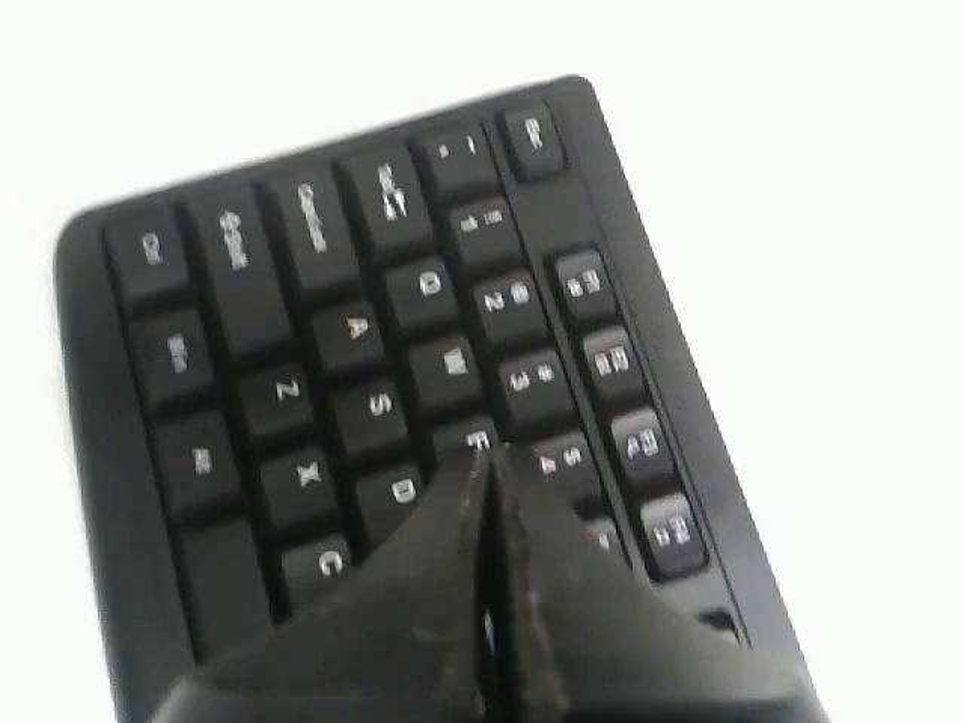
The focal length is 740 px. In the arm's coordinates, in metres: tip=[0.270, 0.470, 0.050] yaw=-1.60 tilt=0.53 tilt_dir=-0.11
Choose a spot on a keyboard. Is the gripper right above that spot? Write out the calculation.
Keyboard: at (298, 327)
Spot straight below the gripper: (469, 512)
Gap right in the picture: about -0.041 m
Gap up in the picture: about 0.042 m
Picture right, in the arm's axes = (cos(yaw), sin(yaw)) = (cos(-1.60), sin(-1.60)) = (-0.029, -1.000)
Picture up, in the arm's axes = (-sin(yaw), cos(yaw)) = (1.000, -0.029)
Move = gap right * picture right + gap up * picture up = -0.041 * (-0.029, -1.000) + 0.042 * (1.000, -0.029) = (0.043, 0.040) m
New position = tip + move = (0.270, 0.470) + (0.043, 0.040) = (0.313, 0.510) m
Length of the move = sqrt(0.043^2 + 0.040^2) = 0.059 m
Lined up (within 0.02 m)? 0.059 >= 0.02, so no
